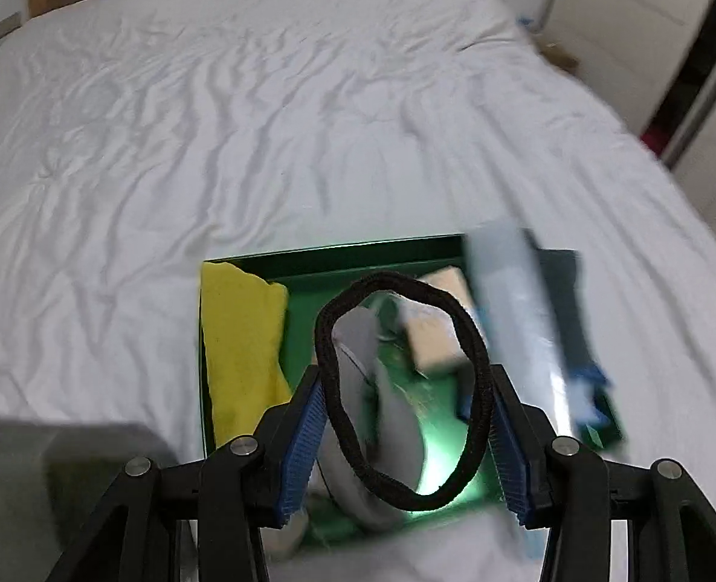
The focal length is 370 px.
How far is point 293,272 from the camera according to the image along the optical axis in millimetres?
313

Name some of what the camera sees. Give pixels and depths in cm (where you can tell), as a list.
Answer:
- pale sponge [435, 320]
- green tray [339, 260]: 31.5 cm
- yellow cloth [243, 339]: 24.1 cm
- black hair tie [477, 350]
- grey sock [392, 435]

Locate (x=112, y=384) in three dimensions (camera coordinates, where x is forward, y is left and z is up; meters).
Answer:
(0.241, 0.196, -0.074)

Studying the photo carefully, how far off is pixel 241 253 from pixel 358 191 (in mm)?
134

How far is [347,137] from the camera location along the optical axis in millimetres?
421

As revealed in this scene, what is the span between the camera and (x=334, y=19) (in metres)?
0.735

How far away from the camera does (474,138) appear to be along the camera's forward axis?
45.8 centimetres

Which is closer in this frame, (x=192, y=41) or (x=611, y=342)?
(x=611, y=342)

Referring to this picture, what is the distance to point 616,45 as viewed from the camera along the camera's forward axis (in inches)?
39.52

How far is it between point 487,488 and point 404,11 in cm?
102.1

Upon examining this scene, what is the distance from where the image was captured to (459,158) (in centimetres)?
42.4

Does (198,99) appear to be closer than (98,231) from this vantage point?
No

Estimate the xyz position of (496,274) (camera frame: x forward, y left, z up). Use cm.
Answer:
(29.5, -11.5, 1.3)

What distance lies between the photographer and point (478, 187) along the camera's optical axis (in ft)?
1.305

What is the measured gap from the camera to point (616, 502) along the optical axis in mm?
57

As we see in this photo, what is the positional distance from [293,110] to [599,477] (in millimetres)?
500

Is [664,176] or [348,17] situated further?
[348,17]

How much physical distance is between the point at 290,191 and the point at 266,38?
51.7 cm
